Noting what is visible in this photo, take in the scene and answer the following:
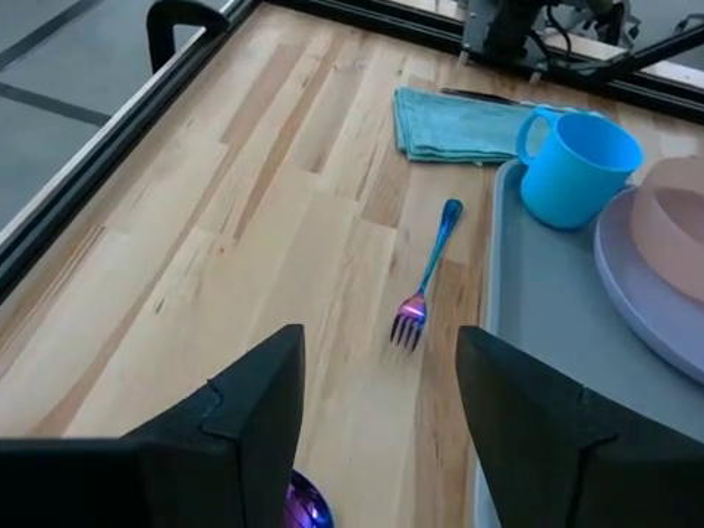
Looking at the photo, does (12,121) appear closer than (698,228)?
No

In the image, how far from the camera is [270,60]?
61.4cm

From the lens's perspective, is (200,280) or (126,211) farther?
(126,211)

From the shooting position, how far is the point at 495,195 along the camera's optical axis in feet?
1.61

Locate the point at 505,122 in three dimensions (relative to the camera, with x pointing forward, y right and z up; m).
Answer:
(0.614, 0.197, 0.182)

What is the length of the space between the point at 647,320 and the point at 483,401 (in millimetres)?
435

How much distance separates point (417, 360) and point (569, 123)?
286 mm

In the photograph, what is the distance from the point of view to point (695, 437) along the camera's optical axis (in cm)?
37.6

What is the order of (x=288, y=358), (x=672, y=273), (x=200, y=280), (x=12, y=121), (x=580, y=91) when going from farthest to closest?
(x=12, y=121)
(x=580, y=91)
(x=672, y=273)
(x=200, y=280)
(x=288, y=358)

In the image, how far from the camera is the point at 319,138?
1.747 ft

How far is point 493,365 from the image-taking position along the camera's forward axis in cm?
8.4

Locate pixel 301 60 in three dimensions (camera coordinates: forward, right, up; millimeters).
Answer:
(626, -67, 268)

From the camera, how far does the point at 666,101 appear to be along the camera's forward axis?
69.9 centimetres

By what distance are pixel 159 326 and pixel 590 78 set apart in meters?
0.68

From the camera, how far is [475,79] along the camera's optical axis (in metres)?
0.68

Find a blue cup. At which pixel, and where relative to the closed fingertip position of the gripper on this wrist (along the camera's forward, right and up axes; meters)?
(577, 166), offset (0.324, 0.196, 0.109)

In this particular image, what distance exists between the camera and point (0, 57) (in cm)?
185.4

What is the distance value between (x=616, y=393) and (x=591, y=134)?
10.01 inches
